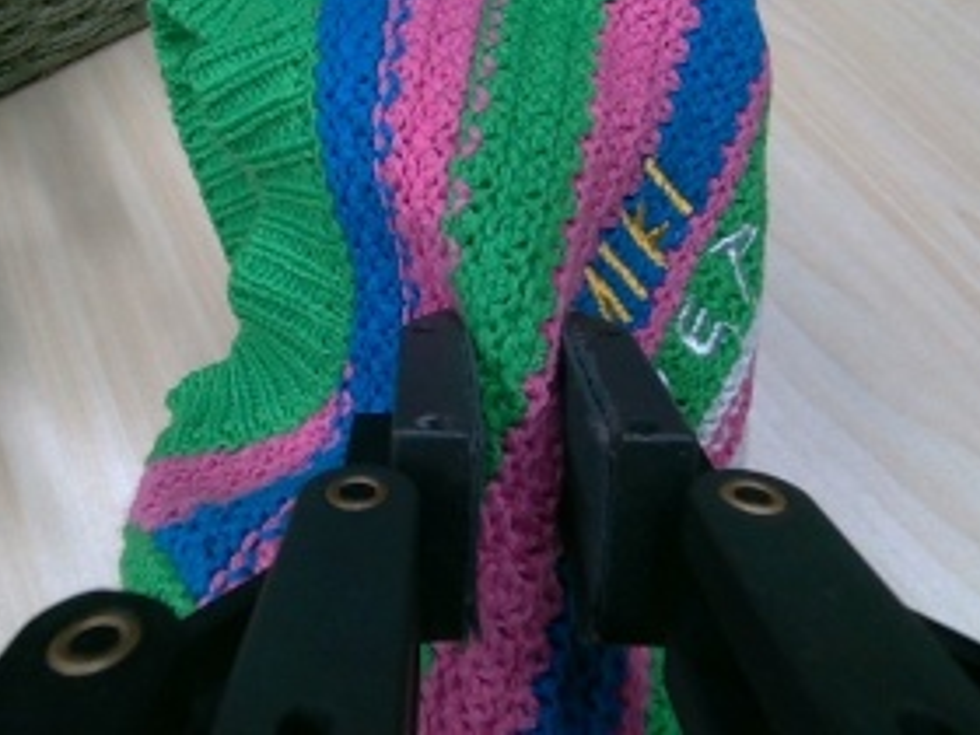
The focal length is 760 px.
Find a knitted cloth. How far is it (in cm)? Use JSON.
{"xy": [467, 64], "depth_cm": 11.0}
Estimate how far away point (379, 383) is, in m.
0.111
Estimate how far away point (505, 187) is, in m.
0.102
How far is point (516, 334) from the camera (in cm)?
9.6
